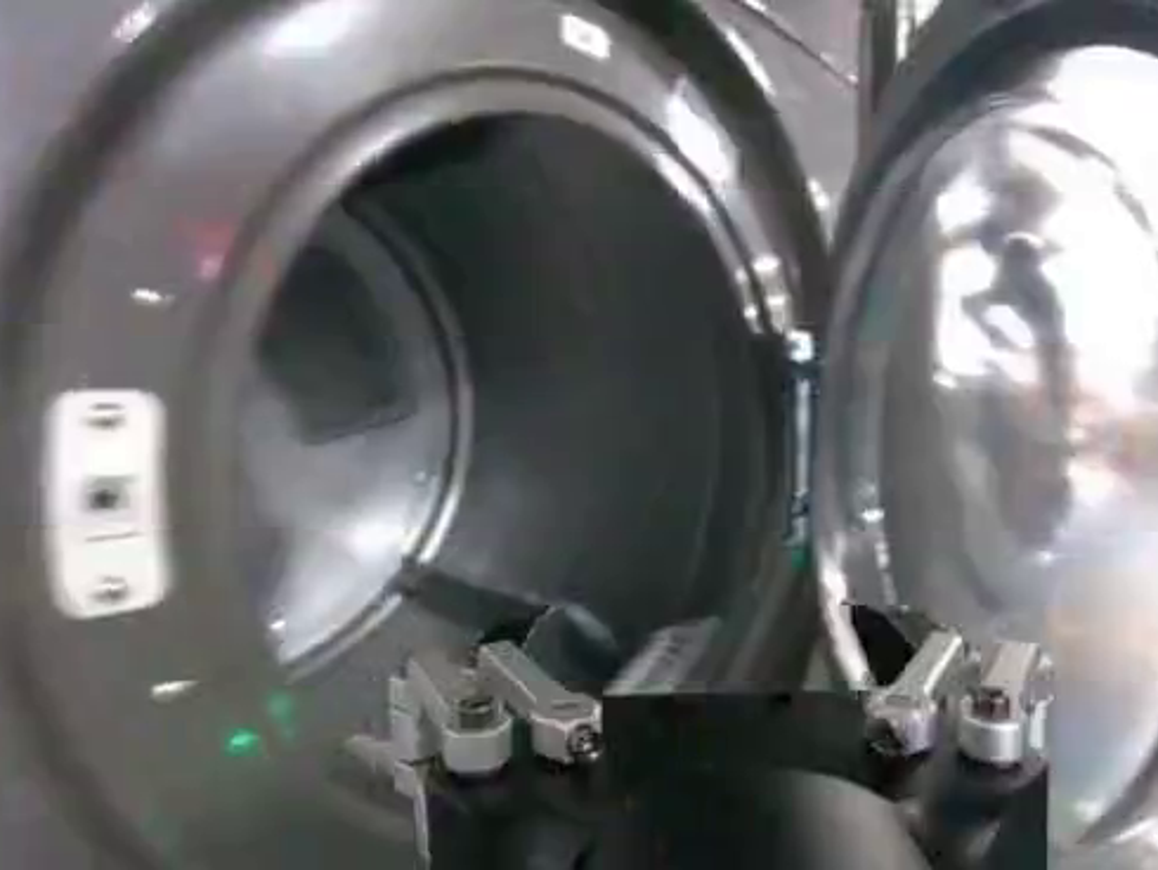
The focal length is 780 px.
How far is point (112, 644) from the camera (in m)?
0.290
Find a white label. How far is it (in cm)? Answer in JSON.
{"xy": [102, 464], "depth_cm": 28.3}
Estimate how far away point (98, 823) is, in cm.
29.0
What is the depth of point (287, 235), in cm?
32.5
